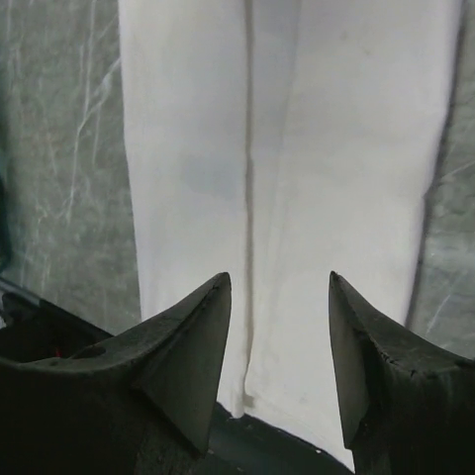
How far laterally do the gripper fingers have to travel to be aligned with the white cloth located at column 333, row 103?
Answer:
right 3.0 cm
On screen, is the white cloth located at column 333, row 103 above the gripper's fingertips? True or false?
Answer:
true
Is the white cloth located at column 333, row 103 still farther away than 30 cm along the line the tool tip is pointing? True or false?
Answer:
false
